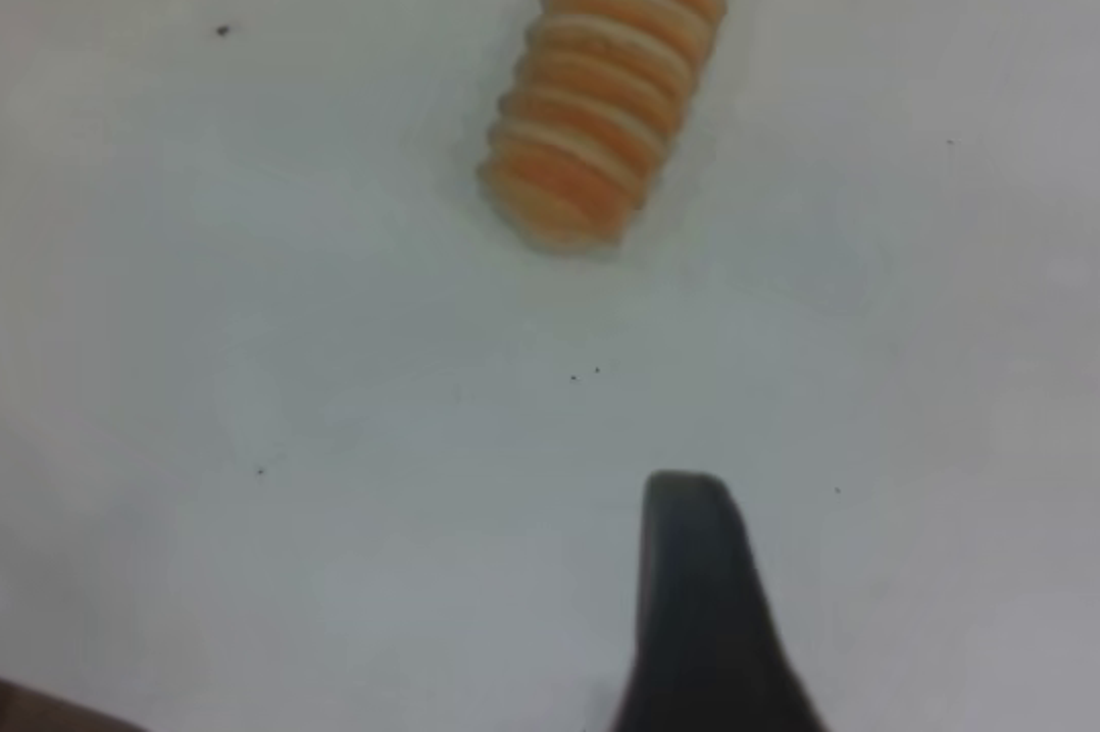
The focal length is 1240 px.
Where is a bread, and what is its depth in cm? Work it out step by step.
Pixel: (611, 62)
Edge pixels: (527, 31), (692, 97)
Size in pixels = sqrt((692 - 527)^2 + (97 - 31)^2) = 178 px
Real size ≈ 6.2 cm
Distance from the camera = focal length * real size / size in pixels = 1240 * 6.2 / 178 = 43.2 cm
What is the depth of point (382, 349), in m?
0.428
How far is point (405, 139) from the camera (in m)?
0.458
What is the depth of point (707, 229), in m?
0.442
